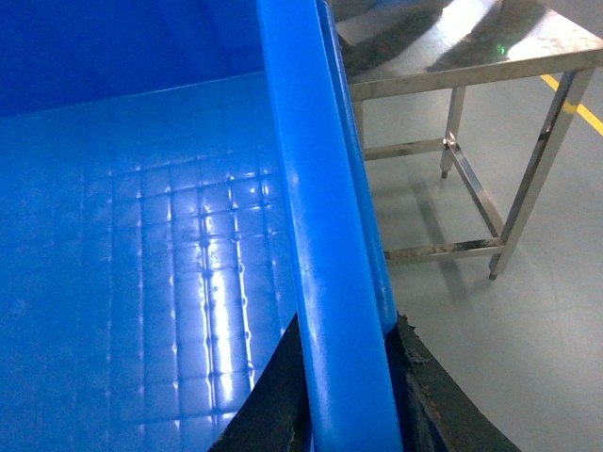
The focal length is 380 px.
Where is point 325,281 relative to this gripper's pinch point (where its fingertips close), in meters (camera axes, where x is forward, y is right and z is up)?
(-0.029, -0.006, 0.014)

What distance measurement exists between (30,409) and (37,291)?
7.1cm

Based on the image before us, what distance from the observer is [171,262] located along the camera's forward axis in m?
0.245

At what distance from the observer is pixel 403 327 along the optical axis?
88mm

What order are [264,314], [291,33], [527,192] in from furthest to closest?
1. [527,192]
2. [264,314]
3. [291,33]

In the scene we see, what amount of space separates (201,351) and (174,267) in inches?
2.22

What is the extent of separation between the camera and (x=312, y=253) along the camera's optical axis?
74 millimetres

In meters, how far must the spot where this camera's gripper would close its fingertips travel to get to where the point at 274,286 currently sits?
0.136

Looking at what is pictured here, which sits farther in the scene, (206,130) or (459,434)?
(206,130)

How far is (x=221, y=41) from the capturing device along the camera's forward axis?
0.251 meters

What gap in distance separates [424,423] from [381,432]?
0.043ft

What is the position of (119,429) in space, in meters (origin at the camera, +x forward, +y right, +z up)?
(0.214, -0.108, -0.111)

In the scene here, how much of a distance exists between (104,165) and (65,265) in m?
0.074

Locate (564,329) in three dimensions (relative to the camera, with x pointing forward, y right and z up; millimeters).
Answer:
(1149, 784, -289)

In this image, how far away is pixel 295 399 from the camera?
6.7 centimetres

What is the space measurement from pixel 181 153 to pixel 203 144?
1.7 cm

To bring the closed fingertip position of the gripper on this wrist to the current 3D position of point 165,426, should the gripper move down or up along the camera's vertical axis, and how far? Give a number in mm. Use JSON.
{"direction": "down", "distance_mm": 85}

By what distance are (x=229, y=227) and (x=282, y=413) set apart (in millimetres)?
194

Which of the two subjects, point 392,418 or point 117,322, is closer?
point 392,418

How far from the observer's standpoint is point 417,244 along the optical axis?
146.1 centimetres

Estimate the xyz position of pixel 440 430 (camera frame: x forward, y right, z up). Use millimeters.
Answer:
(66, 23, -34)

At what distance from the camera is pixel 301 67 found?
0.282 ft

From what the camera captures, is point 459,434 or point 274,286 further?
point 274,286

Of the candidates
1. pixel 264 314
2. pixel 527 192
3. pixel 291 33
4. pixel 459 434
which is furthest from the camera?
pixel 527 192

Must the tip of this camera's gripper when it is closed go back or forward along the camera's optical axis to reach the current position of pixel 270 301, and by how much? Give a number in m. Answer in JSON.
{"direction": "forward", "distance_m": 0.130}

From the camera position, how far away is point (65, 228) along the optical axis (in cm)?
25.8

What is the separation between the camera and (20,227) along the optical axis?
25.9 cm
